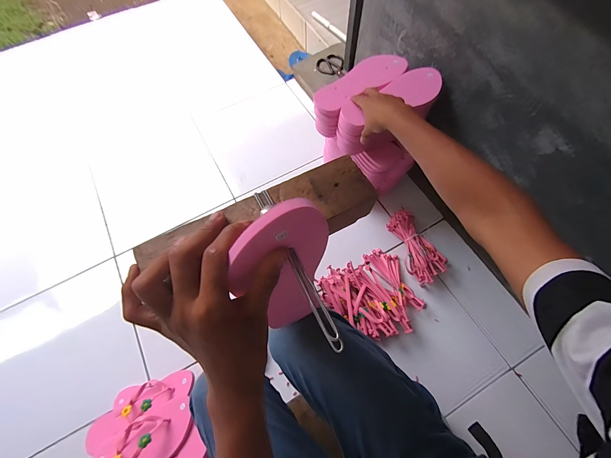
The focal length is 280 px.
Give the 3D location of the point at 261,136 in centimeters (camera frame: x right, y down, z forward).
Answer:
(-16.1, -33.4, 102.9)

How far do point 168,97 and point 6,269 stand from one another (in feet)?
2.631

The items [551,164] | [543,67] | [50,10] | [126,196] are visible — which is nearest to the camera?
[543,67]

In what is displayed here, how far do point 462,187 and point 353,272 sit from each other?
1.380 ft

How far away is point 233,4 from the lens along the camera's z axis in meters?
1.596

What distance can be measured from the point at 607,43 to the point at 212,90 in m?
1.134

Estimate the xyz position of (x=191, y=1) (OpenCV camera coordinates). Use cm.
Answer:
(-56.3, -112.8, 140.7)

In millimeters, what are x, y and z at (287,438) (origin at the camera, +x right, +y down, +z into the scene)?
(-26, 309, 419)

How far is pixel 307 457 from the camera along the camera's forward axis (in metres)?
0.427

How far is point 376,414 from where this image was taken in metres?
0.398

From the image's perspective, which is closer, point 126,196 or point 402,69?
point 402,69

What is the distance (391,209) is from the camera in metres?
0.866

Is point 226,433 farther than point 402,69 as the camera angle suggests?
No

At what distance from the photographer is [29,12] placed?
6.094 ft

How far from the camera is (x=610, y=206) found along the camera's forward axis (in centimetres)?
47.1

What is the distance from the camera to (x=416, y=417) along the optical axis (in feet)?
1.356

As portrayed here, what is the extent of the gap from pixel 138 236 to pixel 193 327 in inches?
32.16

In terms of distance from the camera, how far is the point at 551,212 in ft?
1.849

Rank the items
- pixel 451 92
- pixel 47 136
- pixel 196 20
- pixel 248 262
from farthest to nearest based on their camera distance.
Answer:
pixel 196 20
pixel 47 136
pixel 451 92
pixel 248 262

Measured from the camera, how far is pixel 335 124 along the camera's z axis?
66.8 centimetres

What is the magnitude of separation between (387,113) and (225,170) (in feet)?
2.119

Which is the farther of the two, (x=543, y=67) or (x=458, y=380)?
(x=458, y=380)

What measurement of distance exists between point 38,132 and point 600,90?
5.529ft
